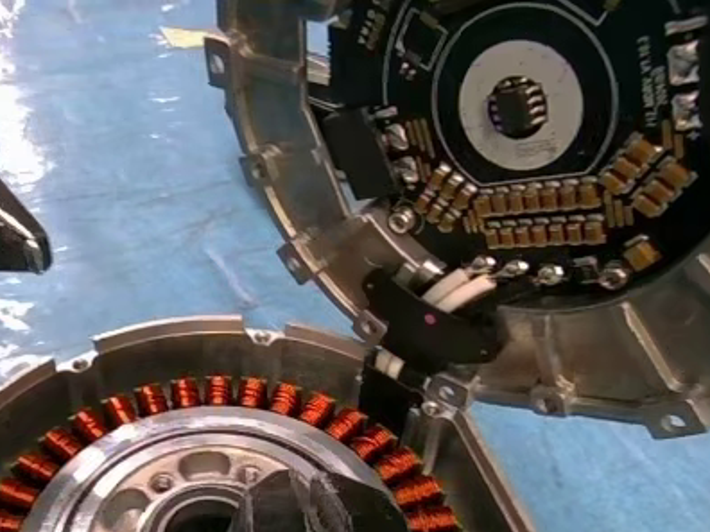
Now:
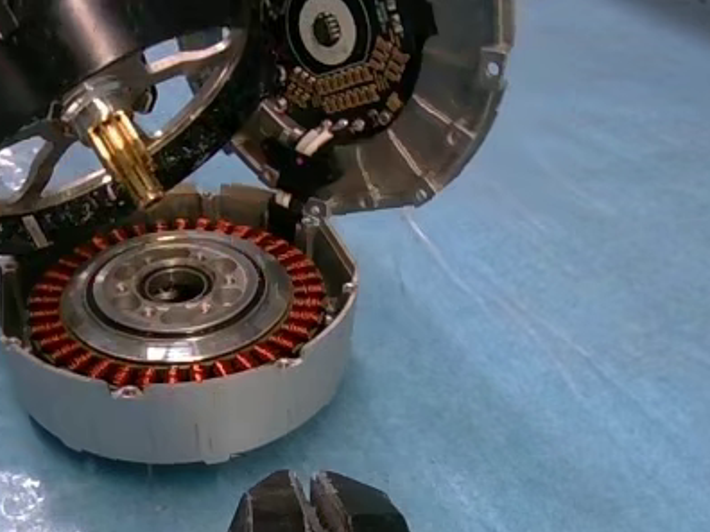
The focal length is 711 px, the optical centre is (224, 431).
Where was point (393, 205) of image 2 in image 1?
[603, 417]
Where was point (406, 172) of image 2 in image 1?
[645, 378]
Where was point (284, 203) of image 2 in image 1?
[390, 371]
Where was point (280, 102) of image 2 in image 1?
[402, 217]
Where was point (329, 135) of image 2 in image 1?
[489, 284]
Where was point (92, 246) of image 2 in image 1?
[70, 449]
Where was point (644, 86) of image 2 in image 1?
out of view
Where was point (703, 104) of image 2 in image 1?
out of view
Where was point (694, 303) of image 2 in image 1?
out of view
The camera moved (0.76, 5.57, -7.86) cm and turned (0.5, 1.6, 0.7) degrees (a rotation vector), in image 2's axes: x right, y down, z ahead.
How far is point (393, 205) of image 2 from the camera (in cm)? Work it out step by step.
Match in image 1: (603, 417)
Lens distortion: small
With the camera's turn undone = (603, 417) rotated by (-0.5, -1.6, -0.7) degrees = (578, 419)
Parallax in y = 419 - 205 = 214 px
Pixels from centre = 419 - 431 = -12 px
Depth = (focal length · move down - pixels from centre · move ahead) / parallax = (711 · 5.57 - (-12) · (-7.86)) / 214 = (3960.27 - 94.32) / 214 = 3865.95 / 214 = 18.1 cm
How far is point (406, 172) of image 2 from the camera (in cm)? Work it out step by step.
Match in image 1: (645, 378)
Lens distortion: small
With the camera's turn undone = (645, 378) rotated by (-0.5, -1.6, -0.7) degrees = (618, 380)
Parallax in x = 618 - 406 = 212 px
Pixels from centre = 618 - 224 = 394 px
Depth = (focal length · move right - pixels from centre · move ahead) / parallax = (711 · 0.76 - 394 · (-7.86)) / 212 = (540.36 - (-3096.84)) / 212 = 3637.2 / 212 = 17.2 cm
